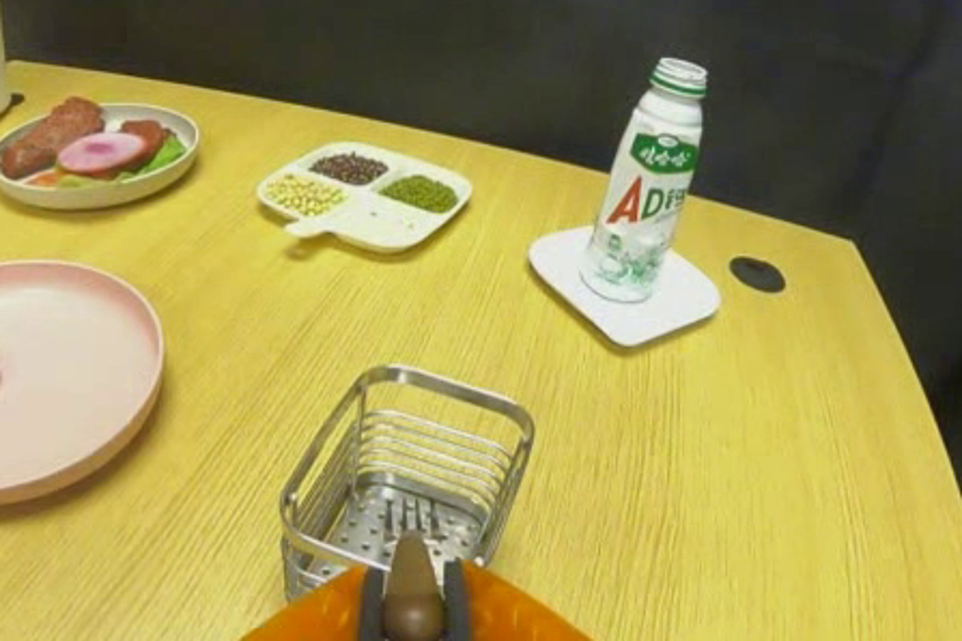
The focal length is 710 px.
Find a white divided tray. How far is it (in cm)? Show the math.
Pixel: (362, 192)
Opposite edges: (263, 179), (460, 212)
Span in pixels = sqrt((460 - 263)^2 + (212 - 179)^2) = 200 px
Physical span ≈ 17.4 cm
Distance from the camera = focal length * physical span / span in pixels = 710 * 17.4 / 200 = 61.8 cm
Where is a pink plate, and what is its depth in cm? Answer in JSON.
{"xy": [80, 353], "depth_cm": 39.7}
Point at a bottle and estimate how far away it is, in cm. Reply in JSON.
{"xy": [648, 179], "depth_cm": 43.5}
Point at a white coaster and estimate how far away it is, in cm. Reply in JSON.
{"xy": [623, 289], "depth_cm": 49.6}
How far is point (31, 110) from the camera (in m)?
0.735
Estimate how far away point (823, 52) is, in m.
0.574
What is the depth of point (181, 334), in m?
0.436
